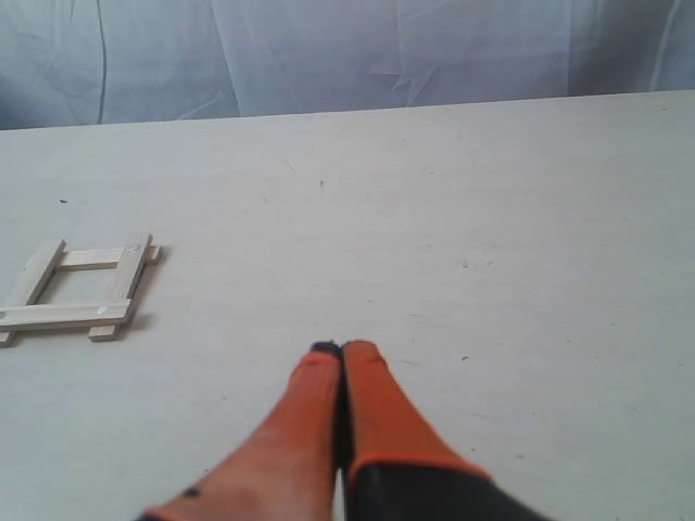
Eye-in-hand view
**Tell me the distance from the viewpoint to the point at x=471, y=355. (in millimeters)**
338 millimeters

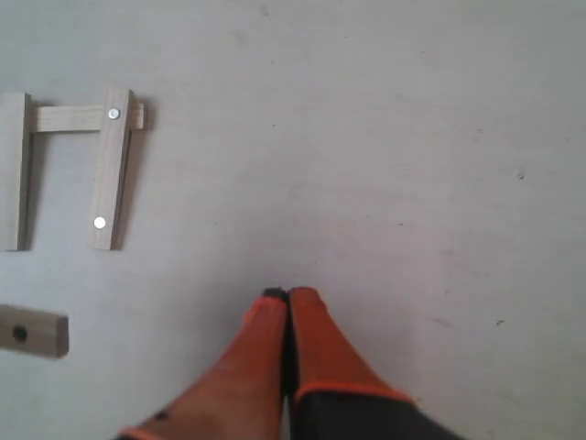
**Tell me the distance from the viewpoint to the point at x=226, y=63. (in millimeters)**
323 millimeters

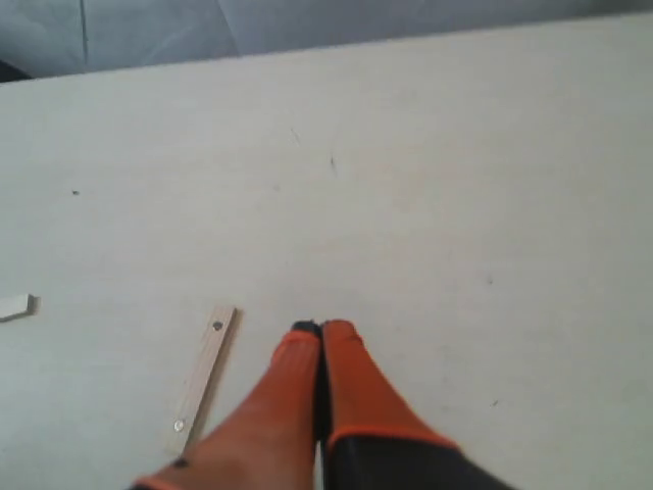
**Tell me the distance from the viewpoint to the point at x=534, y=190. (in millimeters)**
435 millimeters

